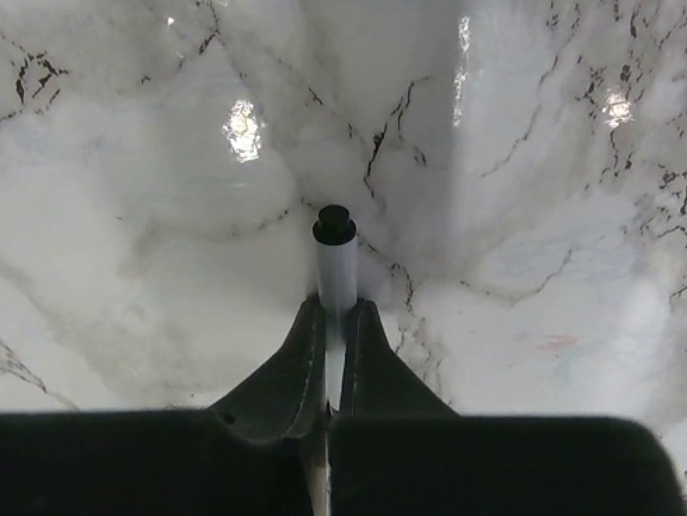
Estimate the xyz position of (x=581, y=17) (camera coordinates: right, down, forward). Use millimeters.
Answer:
(43, -43, 95)

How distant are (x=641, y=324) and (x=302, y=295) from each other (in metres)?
0.095

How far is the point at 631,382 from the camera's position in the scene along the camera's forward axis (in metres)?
0.170

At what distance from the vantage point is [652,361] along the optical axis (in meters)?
0.163

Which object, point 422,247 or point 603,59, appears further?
point 422,247

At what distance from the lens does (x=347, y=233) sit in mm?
127

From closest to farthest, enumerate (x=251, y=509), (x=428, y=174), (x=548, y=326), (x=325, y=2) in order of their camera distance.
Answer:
(x=251, y=509)
(x=325, y=2)
(x=428, y=174)
(x=548, y=326)

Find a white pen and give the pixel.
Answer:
(334, 268)

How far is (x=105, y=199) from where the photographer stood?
129 millimetres

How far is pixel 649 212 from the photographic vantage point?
0.408ft

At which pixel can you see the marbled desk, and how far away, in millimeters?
(557, 181), 120 millimeters

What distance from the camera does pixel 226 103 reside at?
0.110m

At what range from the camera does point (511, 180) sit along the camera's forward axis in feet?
0.393

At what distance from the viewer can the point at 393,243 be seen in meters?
0.134

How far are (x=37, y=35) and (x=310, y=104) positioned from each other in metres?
0.052

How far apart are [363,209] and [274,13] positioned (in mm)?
47

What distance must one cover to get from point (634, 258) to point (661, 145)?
33 mm

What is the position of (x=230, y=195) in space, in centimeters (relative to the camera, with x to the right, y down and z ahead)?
(-2.6, -1.4, 12.6)

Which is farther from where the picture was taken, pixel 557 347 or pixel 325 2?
pixel 557 347
